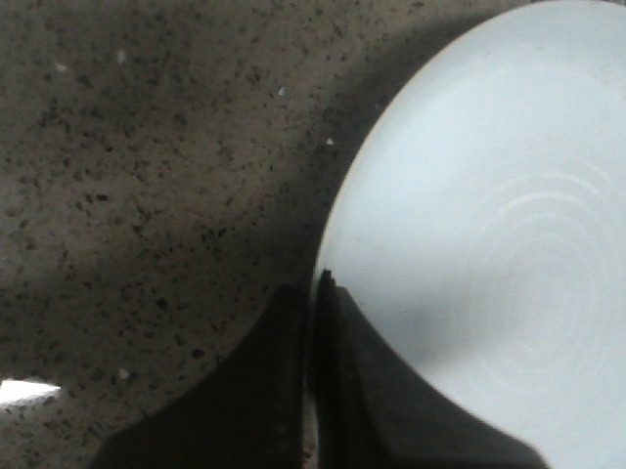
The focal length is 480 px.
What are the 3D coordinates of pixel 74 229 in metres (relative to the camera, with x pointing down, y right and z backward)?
(0.004, -0.063, -0.127)

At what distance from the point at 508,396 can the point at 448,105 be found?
3.90 inches

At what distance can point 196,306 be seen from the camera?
135 millimetres

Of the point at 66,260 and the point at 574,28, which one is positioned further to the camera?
the point at 574,28

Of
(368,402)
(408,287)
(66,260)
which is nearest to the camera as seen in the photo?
(368,402)

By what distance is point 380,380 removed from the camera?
78 mm

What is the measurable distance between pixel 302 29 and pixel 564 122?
0.09m

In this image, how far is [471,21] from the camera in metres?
0.17

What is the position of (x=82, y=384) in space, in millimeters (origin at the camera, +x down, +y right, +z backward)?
(45, -60, -126)

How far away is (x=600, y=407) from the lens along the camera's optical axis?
175mm

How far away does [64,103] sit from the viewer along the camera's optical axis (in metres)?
0.13

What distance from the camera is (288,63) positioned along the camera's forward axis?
0.14 metres

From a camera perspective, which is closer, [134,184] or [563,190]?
[134,184]

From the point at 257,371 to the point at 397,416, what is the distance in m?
0.02

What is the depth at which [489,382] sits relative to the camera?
16.0cm

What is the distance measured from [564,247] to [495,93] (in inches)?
2.37

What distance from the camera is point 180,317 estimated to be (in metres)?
0.13

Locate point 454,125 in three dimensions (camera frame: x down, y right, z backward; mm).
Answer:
(-27, 44, -151)

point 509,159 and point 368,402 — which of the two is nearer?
point 368,402

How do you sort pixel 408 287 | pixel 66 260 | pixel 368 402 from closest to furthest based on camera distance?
1. pixel 368 402
2. pixel 66 260
3. pixel 408 287

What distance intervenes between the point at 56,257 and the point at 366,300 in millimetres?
86

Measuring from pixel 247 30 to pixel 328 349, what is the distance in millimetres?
94

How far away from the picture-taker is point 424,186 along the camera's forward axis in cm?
14.9
